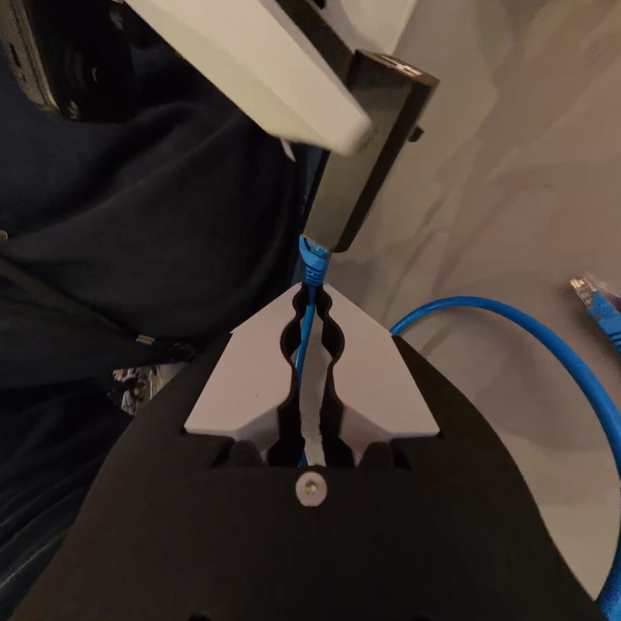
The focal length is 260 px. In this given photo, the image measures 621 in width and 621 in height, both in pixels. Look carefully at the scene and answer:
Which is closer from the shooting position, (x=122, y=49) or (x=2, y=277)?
(x=122, y=49)

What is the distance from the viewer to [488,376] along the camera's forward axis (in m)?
0.155

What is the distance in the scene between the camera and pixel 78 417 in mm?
270

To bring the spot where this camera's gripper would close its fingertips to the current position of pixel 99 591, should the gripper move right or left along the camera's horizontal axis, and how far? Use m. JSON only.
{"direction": "left", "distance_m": 0.031}

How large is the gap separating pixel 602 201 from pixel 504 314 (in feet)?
0.230

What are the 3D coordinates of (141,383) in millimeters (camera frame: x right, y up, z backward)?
(-1078, -465, -1661)

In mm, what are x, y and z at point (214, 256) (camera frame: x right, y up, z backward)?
(-99, 56, -269)

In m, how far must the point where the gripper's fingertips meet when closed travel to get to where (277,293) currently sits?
0.183

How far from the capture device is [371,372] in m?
0.080

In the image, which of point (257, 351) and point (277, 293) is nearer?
point (257, 351)

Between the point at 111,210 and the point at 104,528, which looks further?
the point at 111,210

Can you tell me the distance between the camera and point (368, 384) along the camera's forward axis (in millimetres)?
76

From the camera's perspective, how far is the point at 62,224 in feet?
0.697

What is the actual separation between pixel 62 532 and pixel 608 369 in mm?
358

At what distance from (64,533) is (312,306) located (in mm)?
255

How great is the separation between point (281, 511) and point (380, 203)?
23.2 cm

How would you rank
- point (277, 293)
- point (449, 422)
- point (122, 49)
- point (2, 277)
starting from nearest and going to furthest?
1. point (449, 422)
2. point (122, 49)
3. point (2, 277)
4. point (277, 293)

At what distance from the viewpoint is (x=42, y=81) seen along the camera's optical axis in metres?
0.107

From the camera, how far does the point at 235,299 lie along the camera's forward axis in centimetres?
29.9

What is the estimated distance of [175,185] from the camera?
23.7 cm

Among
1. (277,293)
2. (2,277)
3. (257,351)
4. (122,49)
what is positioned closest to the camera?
(257,351)

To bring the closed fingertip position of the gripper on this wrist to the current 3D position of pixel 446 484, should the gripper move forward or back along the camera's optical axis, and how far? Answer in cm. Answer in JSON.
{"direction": "back", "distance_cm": 9.9}

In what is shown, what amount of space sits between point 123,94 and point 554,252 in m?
0.238

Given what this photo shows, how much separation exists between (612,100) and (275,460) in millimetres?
317

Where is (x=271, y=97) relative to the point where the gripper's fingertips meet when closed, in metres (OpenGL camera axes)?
(-0.007, 0.023, 0.106)

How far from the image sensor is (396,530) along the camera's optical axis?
45mm

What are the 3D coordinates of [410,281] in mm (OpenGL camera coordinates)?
(76, 22, -199)
